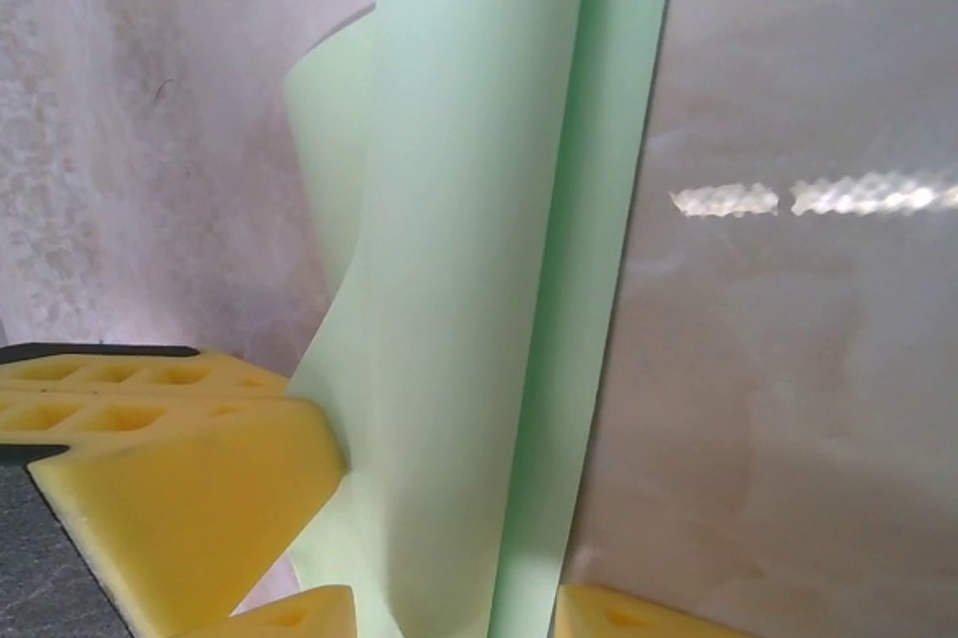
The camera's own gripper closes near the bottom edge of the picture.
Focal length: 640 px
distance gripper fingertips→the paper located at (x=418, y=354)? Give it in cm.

~4.0 cm

